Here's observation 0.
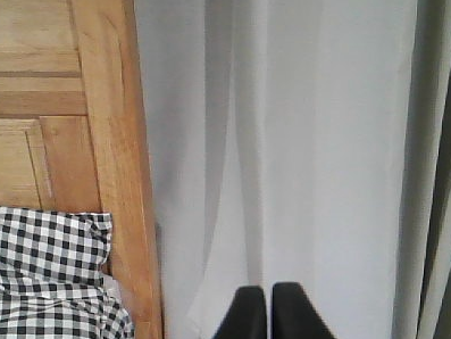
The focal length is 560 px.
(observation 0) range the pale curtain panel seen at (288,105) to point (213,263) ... 306 millimetres
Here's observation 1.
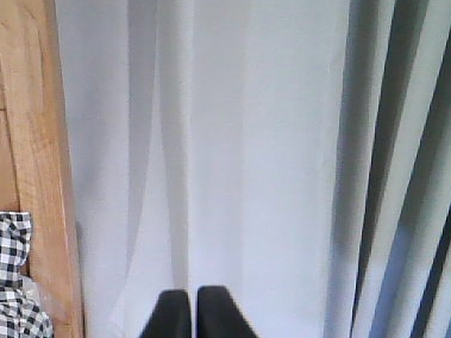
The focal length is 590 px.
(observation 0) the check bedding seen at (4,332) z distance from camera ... 667 millimetres
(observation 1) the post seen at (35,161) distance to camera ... 764 millimetres
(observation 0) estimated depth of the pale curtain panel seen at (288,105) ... 829 millimetres
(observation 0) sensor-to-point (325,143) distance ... 871 millimetres
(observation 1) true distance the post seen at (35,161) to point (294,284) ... 465 millimetres
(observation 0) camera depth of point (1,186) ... 824 millimetres
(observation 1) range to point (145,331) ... 97 millimetres
